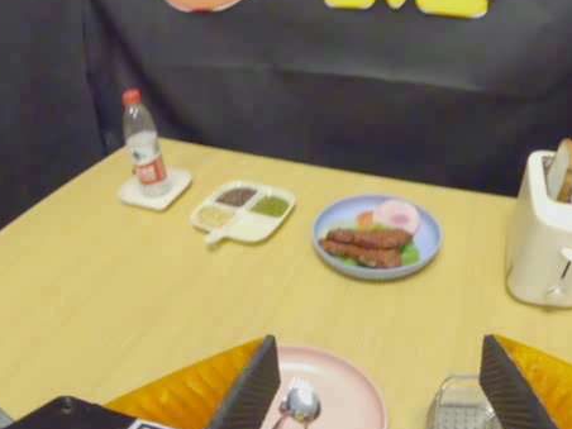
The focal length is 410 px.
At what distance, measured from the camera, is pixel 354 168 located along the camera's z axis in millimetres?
940

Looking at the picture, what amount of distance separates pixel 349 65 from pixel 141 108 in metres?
0.442

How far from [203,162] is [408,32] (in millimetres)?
549

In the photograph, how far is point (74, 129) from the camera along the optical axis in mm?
1056

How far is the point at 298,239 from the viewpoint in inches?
25.82

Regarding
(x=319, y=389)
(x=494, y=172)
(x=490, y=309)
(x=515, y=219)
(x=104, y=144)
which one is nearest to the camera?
(x=319, y=389)

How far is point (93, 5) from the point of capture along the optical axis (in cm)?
90.7

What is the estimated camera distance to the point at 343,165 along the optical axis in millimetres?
944

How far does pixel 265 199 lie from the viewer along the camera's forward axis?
737 millimetres

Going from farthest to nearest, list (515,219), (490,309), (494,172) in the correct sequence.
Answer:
1. (494,172)
2. (515,219)
3. (490,309)

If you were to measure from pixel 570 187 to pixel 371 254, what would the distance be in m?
0.302

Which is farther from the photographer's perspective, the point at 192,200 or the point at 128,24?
the point at 128,24

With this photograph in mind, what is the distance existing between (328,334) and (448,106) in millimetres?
592

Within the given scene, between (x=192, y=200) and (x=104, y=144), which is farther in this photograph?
(x=104, y=144)

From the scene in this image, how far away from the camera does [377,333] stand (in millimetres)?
483

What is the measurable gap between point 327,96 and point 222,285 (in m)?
0.529

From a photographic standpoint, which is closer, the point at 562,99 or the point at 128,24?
the point at 562,99

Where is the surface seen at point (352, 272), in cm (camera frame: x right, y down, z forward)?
(8.9, 9.4, 56.1)

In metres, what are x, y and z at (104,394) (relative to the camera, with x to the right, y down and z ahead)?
(-0.239, 0.254, 0.413)

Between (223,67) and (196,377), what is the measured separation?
2.997ft

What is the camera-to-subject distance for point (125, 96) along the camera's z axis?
65.6 centimetres

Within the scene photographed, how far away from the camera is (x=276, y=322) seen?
1.687 ft

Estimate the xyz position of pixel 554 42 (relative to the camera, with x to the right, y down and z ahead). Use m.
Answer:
(0.517, -0.387, 0.605)
